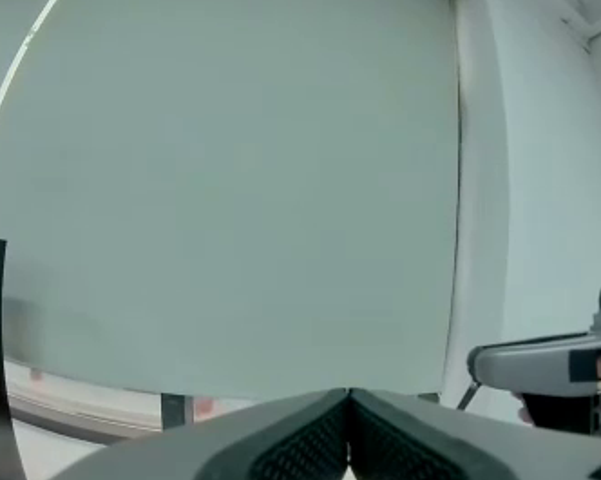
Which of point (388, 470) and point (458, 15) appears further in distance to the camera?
point (458, 15)

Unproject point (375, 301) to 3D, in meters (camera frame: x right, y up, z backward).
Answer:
(0.233, -0.194, -0.816)

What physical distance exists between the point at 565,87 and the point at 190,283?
176.6cm

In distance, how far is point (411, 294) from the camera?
2.743 ft

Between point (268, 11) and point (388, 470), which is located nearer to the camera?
point (388, 470)

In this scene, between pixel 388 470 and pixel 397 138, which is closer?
pixel 388 470

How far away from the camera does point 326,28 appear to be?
2.924 ft

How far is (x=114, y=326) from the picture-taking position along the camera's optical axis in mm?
707

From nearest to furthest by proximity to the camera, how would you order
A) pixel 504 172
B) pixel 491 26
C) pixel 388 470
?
pixel 388 470 → pixel 504 172 → pixel 491 26

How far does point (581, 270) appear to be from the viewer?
74.0 cm

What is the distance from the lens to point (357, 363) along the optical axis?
78.7 centimetres

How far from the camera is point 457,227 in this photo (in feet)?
2.931

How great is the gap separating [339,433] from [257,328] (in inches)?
27.85

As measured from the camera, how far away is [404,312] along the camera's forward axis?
825mm

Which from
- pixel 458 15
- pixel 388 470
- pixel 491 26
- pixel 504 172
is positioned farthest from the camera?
pixel 458 15

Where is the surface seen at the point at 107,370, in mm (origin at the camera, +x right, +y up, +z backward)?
(-576, -364, -687)

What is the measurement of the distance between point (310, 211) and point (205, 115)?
437 mm

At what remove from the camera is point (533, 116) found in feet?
2.498

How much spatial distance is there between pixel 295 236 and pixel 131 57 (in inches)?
32.53

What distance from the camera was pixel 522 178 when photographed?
71.5 cm

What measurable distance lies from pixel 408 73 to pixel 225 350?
1160 millimetres

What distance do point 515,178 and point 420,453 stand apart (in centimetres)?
96.1

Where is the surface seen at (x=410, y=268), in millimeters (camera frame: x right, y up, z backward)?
(358, -94, -844)
